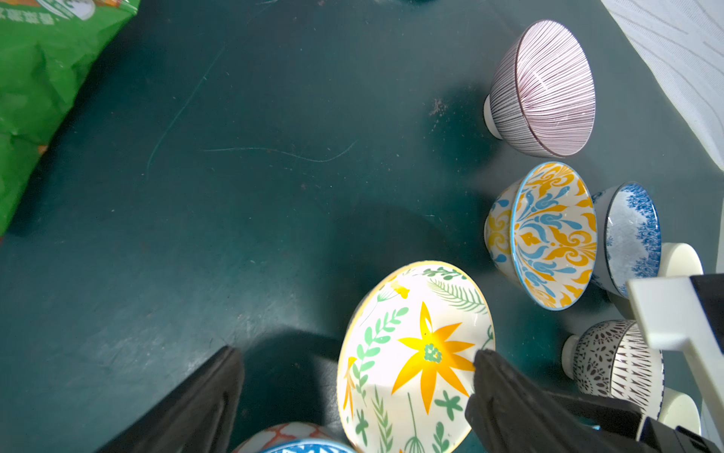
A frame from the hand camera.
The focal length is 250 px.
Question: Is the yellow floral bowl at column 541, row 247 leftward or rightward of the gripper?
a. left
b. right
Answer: b.

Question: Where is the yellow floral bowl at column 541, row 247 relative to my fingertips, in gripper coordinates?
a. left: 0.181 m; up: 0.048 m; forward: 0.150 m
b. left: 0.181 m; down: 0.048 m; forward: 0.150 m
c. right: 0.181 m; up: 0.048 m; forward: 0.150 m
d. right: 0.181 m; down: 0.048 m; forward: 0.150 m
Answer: d.

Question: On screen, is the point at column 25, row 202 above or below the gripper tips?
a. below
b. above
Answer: b.

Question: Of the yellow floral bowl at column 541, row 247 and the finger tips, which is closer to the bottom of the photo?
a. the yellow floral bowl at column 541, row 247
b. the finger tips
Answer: b.

